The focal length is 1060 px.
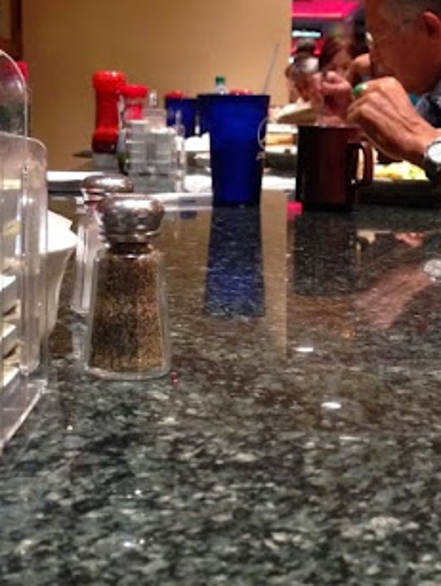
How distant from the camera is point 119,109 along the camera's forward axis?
9.64 ft

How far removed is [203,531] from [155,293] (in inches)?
11.6

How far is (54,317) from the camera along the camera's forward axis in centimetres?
87

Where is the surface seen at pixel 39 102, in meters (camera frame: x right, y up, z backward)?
(-1.31, 1.38, -7.66)

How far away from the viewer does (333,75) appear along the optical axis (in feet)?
8.67

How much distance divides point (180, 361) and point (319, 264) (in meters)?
0.48

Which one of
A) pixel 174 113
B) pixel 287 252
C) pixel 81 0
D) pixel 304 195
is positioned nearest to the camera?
pixel 287 252

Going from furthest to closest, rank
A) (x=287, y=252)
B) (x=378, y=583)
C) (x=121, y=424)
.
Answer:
(x=287, y=252), (x=121, y=424), (x=378, y=583)

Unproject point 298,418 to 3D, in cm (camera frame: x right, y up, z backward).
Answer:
(5, -8, -65)

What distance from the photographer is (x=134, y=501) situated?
20.2 inches

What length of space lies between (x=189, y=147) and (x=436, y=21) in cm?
75

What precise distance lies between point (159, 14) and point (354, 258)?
21.5 ft

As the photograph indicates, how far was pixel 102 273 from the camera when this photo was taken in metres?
0.76

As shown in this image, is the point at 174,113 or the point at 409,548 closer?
the point at 409,548

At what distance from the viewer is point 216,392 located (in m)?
0.71

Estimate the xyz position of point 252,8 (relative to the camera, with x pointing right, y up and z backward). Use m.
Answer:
(0.23, 2.03, -7.45)

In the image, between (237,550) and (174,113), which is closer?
(237,550)

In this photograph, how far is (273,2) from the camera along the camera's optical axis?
24.4 feet

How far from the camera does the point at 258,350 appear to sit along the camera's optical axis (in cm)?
83

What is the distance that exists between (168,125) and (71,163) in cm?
387

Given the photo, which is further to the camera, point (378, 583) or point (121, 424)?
point (121, 424)

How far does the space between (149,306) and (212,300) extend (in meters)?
0.27

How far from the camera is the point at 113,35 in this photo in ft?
24.8
